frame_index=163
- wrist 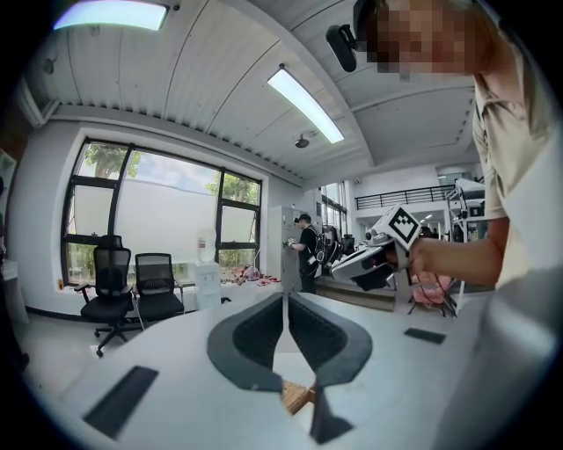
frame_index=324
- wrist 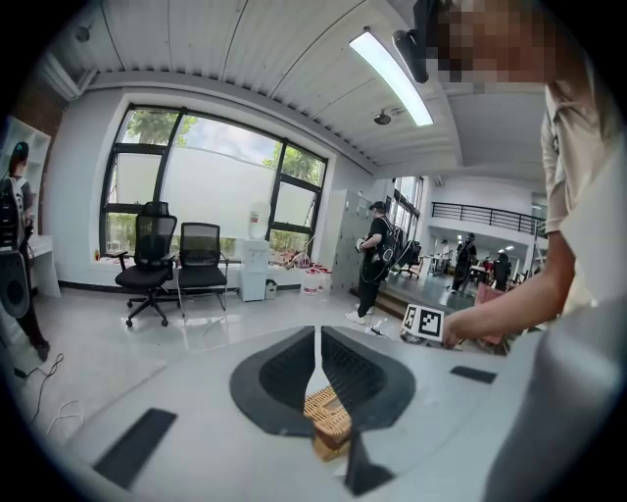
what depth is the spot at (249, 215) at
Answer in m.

1.79 meters

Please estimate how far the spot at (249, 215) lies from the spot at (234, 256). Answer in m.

0.86 meters

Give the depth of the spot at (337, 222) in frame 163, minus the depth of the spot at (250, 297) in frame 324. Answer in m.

3.97 meters

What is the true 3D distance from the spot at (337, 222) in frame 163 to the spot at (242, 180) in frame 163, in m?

4.68 meters

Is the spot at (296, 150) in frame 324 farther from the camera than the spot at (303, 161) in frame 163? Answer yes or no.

No

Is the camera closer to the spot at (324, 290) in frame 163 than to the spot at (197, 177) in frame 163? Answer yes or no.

No

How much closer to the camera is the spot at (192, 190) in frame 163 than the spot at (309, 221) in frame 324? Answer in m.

0.86 meters

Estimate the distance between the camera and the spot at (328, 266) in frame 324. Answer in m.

2.56 meters

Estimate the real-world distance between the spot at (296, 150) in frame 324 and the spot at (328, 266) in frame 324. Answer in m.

2.19 meters

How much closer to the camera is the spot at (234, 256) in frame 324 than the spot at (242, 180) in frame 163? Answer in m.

0.49 meters

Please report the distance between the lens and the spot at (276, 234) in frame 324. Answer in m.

2.57 meters

